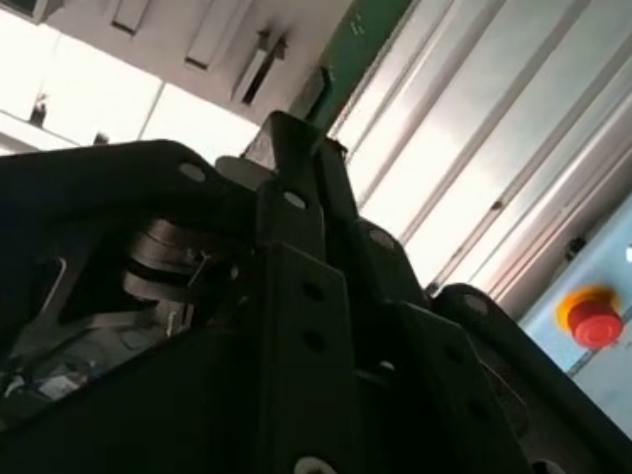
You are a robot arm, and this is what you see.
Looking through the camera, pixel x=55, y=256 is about 9.3 centimeters away.
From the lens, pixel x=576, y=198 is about 43.0 centimeters away.
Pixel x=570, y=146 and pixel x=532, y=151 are 2.1 centimeters apart.
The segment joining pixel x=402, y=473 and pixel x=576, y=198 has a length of 38.0 centimeters.
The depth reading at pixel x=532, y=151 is 41.0 centimeters.
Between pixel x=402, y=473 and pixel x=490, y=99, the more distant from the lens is pixel x=490, y=99.
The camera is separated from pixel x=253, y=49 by 35.6 centimeters.
